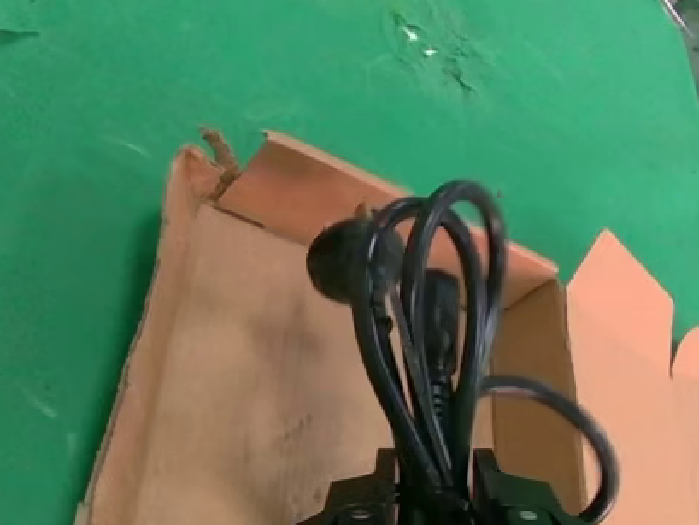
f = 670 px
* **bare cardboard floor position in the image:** (236, 380)
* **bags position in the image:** not visible
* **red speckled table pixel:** not in the image
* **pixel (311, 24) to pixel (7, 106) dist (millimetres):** 185
